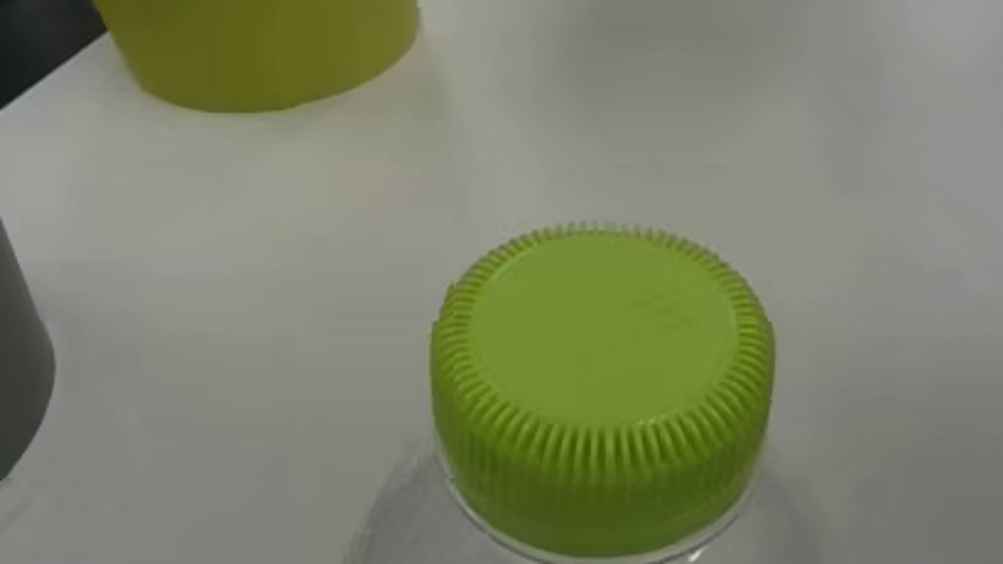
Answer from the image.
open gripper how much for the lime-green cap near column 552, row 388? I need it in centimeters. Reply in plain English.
The lime-green cap near column 552, row 388 is approximately 2.9 cm in width.
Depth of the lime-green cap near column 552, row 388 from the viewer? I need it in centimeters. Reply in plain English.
Relative to the camera, the lime-green cap near column 552, row 388 sits at a depth of 8.0 cm.
